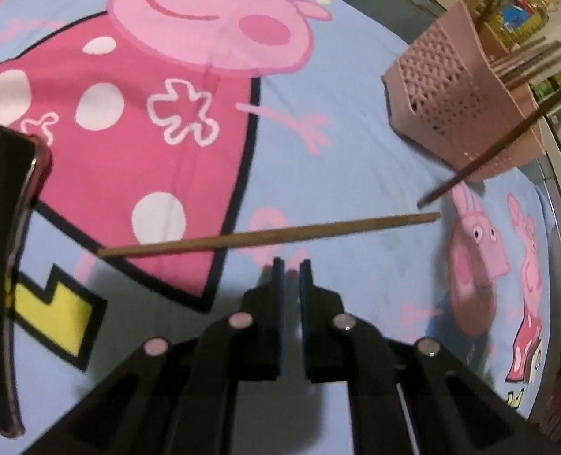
From the lens, the spot at (x=451, y=209) is about 22.2 centimetres away.
Comparing the spot at (x=114, y=284) and the spot at (x=366, y=86), the smaller distance from the camera belongs to the spot at (x=114, y=284).
The camera sees the spot at (x=482, y=31) at a depth of 14.9 centimetres.
From the lens, the spot at (x=292, y=377) is about 12.8 centimetres away.
The camera sees the spot at (x=420, y=131) at a depth of 19.6 centimetres.
From the viewpoint of this photo, the spot at (x=320, y=42) is 20.0 centimetres away.
As the crow flies, the spot at (x=320, y=42) to the spot at (x=420, y=131) is 11.8 centimetres.
